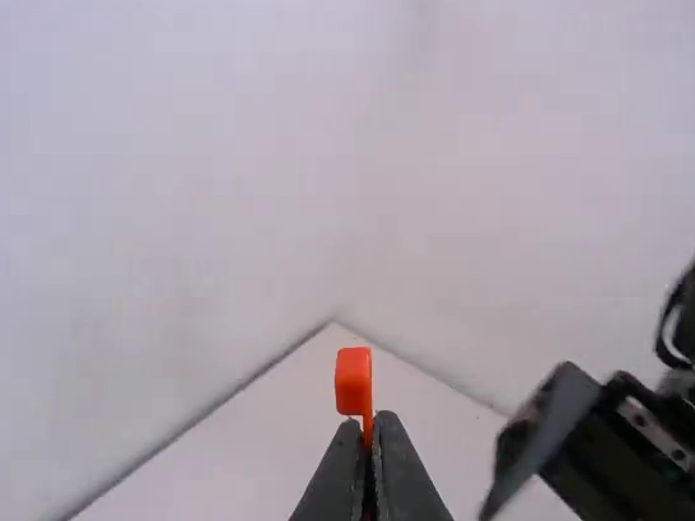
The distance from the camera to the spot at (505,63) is 34 in.
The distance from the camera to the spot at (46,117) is 14 in.
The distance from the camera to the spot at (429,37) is 35 in.
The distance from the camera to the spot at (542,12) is 32 in.
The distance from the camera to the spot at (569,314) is 35 in.
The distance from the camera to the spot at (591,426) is 9 in.
